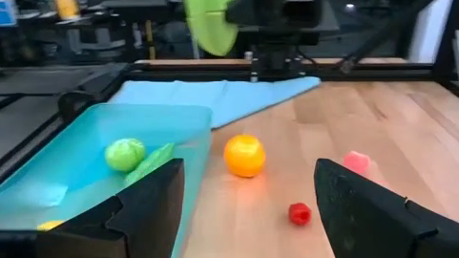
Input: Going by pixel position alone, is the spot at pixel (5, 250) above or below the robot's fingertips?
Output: In the image, the spot at pixel (5, 250) is below the robot's fingertips.
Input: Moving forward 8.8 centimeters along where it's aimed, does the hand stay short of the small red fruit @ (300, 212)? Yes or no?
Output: Yes
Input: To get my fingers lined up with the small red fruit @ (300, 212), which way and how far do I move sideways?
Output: It comes to 7 centimeters to the right.
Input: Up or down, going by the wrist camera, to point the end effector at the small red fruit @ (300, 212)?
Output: Down, toward the small red fruit @ (300, 212).
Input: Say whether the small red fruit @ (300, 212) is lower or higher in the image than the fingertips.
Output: The small red fruit @ (300, 212) is lower in the image.
